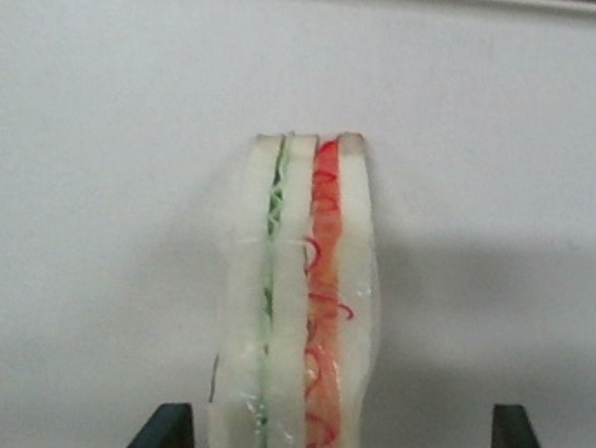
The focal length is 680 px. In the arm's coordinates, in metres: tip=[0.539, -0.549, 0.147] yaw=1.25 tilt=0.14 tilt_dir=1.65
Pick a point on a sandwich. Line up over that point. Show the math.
Sandwich: pixel (298, 337)
Spot straight below the gripper: (336, 360)
Gap right in the image ≈ -0.012 m
Gap up in the image ≈ 0.008 m
Image right, in the arm's axes = (cos(yaw), sin(yaw)) = (cos(1.25), sin(1.25)) = (0.315, 0.949)
Image up, in the arm's axes = (-sin(yaw), cos(yaw)) = (-0.949, 0.315)
Move = gap right * image right + gap up * image up = -0.012 * (0.315, 0.949) + 0.008 * (-0.949, 0.315) = (-0.011, -0.009) m
Target = tip + move = (0.539, -0.549) + (-0.011, -0.009) = (0.528, -0.558) m
Distance to move = sqrt((-0.011)^2 + (-0.009)^2) = 0.014 m
Lined up before the move (within 0.02 m)? 0.014 < 0.02, so yes
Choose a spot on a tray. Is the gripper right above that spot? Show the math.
Tray: pixel (586, 253)
Spot straight below the gripper: (336, 360)
Gap right in the image ≈ 0.121 m
Gap up in the image ≈ 0.014 m
Image right, in the arm's axes = (cos(yaw), sin(yaw)) = (cos(1.25), sin(1.25)) = (0.315, 0.949)
Image up, in the arm's axes = (-sin(yaw), cos(yaw)) = (-0.949, 0.315)
Move = gap right * image right + gap up * image up = 0.121 * (0.315, 0.949) + 0.014 * (-0.949, 0.315) = (0.025, 0.119) m
Target = tip + move = (0.539, -0.549) + (0.025, 0.119) = (0.564, -0.430) m
Distance to move = sqrt(0.025^2 + 0.119^2) = 0.122 m
Lined up (within 0.02 m)? 0.122 >= 0.02, so no
